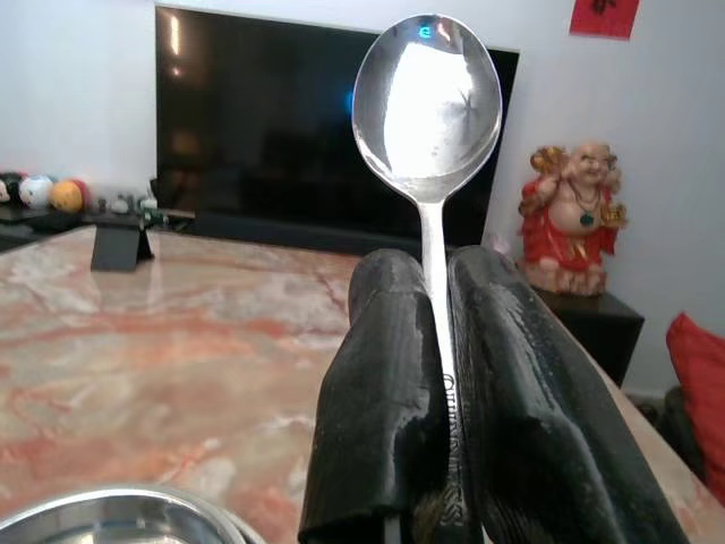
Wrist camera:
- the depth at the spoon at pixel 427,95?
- 12.2 cm
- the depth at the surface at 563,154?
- 137.9 cm
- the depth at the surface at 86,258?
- 72.5 cm
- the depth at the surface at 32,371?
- 42.0 cm
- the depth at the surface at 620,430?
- 6.1 cm
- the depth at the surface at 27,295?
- 57.1 cm
